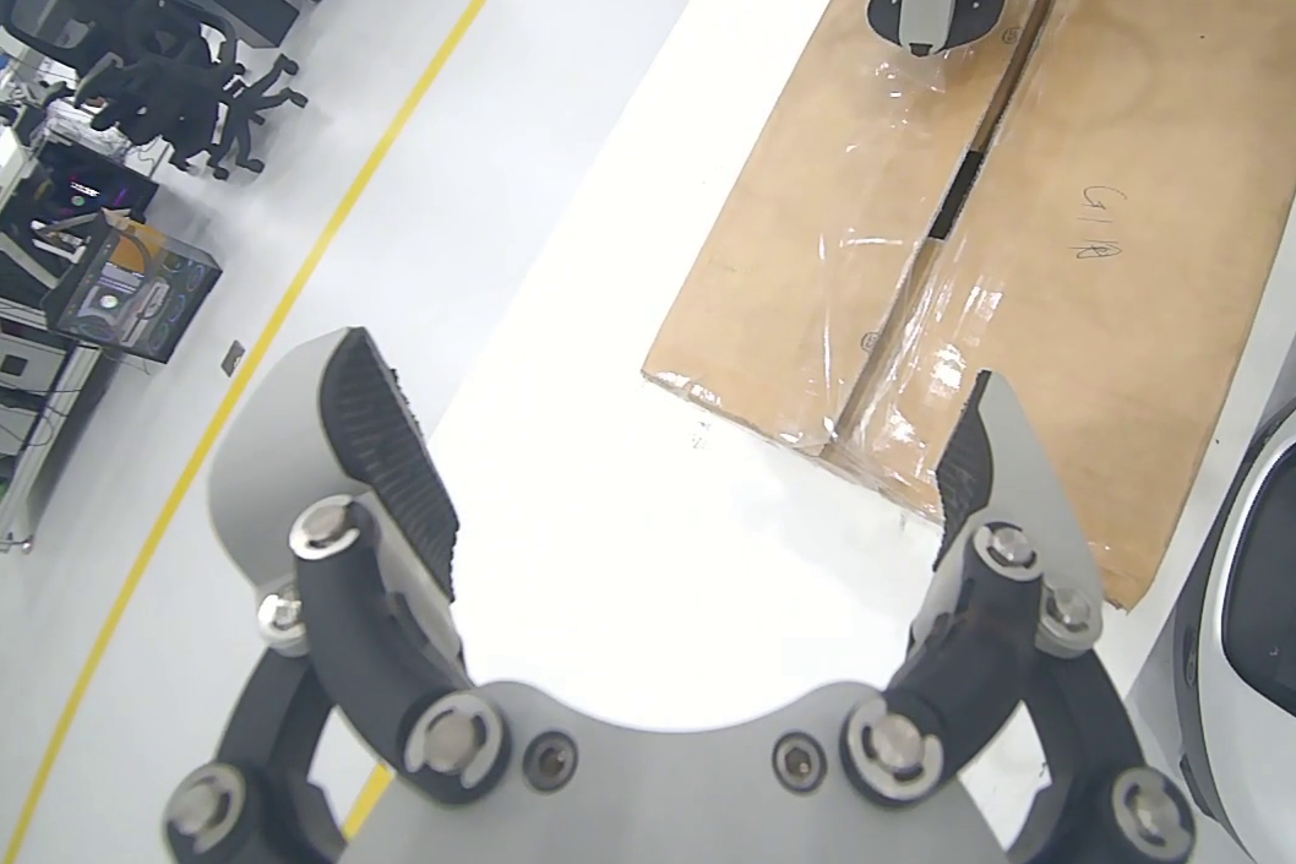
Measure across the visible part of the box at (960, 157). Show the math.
Physical span: about 24.8 cm
Endpoints: (789, 80), (1261, 294)
Span in pixels = sqrt((1261 - 789)^2 + (294 - 80)^2) = 518 px
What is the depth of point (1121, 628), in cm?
32.1
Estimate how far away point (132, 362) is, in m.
2.585
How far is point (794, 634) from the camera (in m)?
0.401
